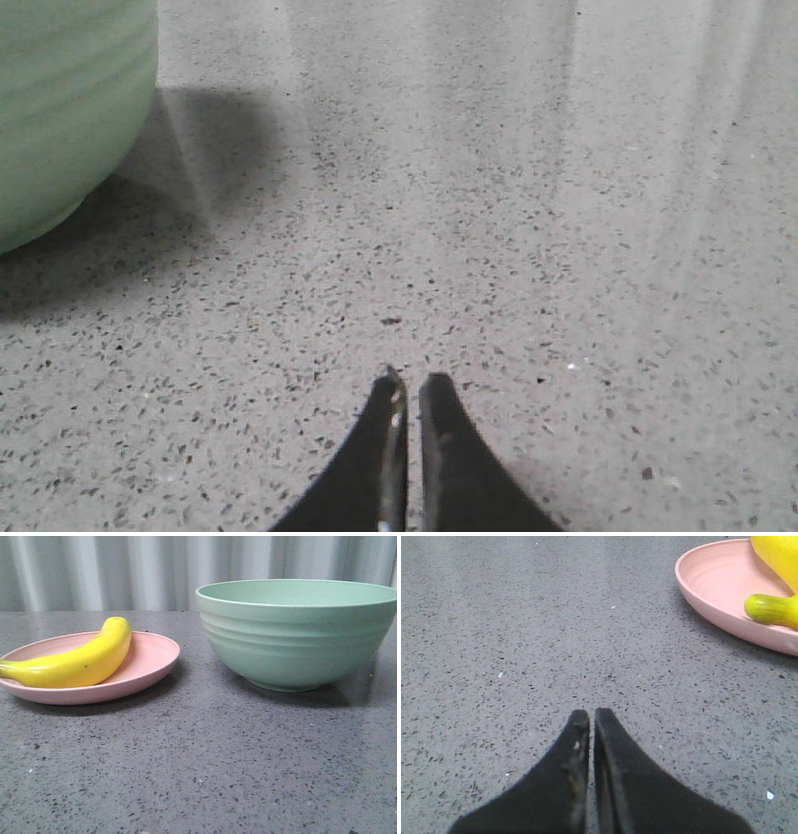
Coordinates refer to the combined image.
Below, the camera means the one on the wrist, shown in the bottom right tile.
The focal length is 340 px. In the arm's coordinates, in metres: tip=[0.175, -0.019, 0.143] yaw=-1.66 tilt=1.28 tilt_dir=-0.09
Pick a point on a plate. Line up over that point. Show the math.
Plate: at (715, 583)
Going straight down, the gripper lands at: (585, 817)
Gap right in the image ≈ 0.120 m
Gap up in the image ≈ 0.226 m
Image right, in the arm's axes = (cos(yaw), sin(yaw)) = (cos(-1.66), sin(-1.66)) = (-0.089, -0.996)
Image up, in the arm's axes = (-sin(yaw), cos(yaw)) = (0.996, -0.089)
Move = gap right · image right + gap up · image up = 0.120 · (-0.089, -0.996) + 0.226 · (0.996, -0.089) = (0.214, -0.140) m
Target = tip + move = (0.175, -0.019) + (0.214, -0.140) = (0.389, -0.159) m
Length of the move = √(0.214² + (-0.140)²) = 0.256 m
Already lined up (within 0.02 m)? 0.256 ≥ 0.02, so no
